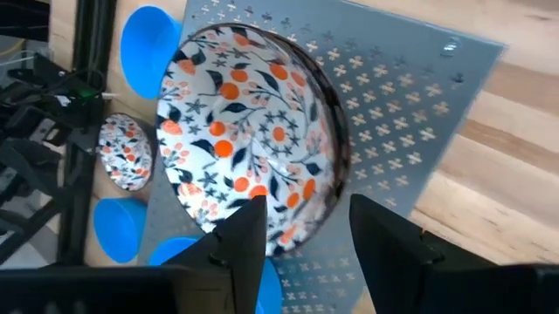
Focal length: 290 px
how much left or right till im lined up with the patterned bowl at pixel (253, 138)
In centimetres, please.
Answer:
3.0 centimetres to the left to line up with the patterned bowl at pixel (253, 138).
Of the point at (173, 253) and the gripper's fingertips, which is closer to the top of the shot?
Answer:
The gripper's fingertips are closer to the top edge than the point at (173, 253).
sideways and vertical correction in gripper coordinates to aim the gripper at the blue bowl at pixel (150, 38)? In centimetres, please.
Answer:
In the gripper's own frame, pointing the fingers straight at the blue bowl at pixel (150, 38) calls for a shift of 20.6 centimetres to the left and 7.5 centimetres up.
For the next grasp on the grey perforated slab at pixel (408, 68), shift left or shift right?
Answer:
Confirmed: right.
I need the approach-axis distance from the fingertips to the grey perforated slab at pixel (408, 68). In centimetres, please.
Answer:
7.5 centimetres ahead.
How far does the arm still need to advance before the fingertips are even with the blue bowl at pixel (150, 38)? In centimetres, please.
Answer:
Roughly 35.4 centimetres.
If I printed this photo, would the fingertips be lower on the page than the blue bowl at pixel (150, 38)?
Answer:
Yes.
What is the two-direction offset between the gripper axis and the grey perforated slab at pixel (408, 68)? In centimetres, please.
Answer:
Aligning the claw with the grey perforated slab at pixel (408, 68) in gripper coordinates takes 6.1 centimetres to the right and 4.7 centimetres up.
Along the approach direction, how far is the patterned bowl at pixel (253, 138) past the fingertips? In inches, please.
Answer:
Approximately 3.5 inches.
